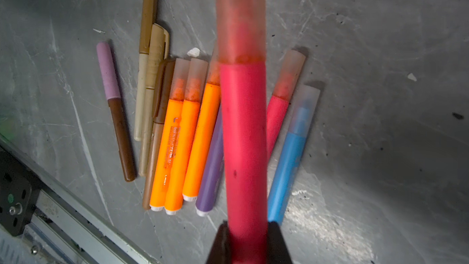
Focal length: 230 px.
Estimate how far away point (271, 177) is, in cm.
18.8
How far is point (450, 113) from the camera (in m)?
0.150
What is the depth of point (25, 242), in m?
0.270
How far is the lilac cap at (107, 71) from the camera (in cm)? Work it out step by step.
Physical size ~ 5.8 cm
Opposite edges: (101, 42), (114, 98)
Size in the image = sqrt((114 - 101)**2 + (98 - 42)**2) = 57 px
Depth = focal length * physical size / size in the image = 230 * 5.8 / 57 = 23.4 cm
